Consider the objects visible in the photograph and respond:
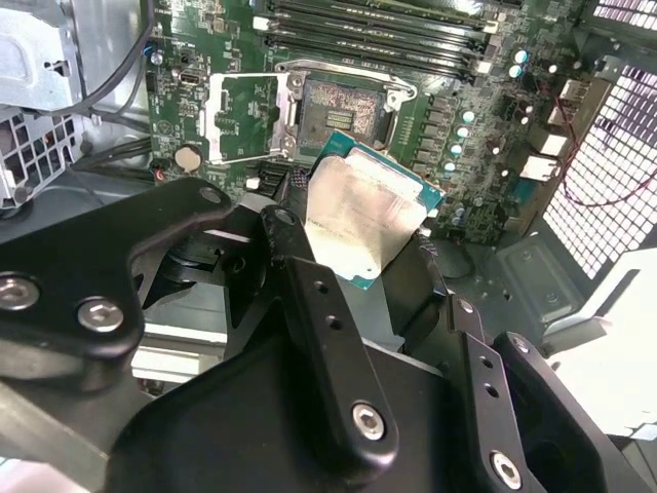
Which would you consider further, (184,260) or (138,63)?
(138,63)

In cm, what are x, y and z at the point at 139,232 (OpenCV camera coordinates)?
(-3.7, -0.2, 8.0)

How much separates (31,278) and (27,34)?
8.17 inches

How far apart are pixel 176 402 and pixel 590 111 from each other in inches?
12.09

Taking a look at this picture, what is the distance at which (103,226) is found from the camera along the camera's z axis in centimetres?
7.8

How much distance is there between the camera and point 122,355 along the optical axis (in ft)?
0.199

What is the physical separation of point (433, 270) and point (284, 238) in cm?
5.4

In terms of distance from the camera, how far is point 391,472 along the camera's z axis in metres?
0.063

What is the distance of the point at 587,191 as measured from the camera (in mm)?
262

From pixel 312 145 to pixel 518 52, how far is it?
155 mm

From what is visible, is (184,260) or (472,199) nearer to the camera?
(184,260)

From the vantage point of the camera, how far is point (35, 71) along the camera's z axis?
8.35 inches

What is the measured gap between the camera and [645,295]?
22.5 centimetres

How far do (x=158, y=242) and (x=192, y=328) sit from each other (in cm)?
16.0

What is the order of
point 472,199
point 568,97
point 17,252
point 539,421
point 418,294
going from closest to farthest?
point 17,252 < point 539,421 < point 418,294 < point 568,97 < point 472,199

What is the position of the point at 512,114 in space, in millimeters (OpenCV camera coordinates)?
(138, -96, 299)

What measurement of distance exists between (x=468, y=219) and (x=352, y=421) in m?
0.320

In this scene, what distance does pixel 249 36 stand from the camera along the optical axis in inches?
10.81

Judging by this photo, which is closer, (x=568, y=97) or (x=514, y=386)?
(x=514, y=386)

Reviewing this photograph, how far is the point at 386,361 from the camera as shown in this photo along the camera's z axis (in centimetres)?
8.5

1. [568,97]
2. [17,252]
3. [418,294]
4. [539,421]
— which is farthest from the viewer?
[568,97]

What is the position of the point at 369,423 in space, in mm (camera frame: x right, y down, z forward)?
(7, 28, 63)

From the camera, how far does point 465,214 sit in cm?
35.1
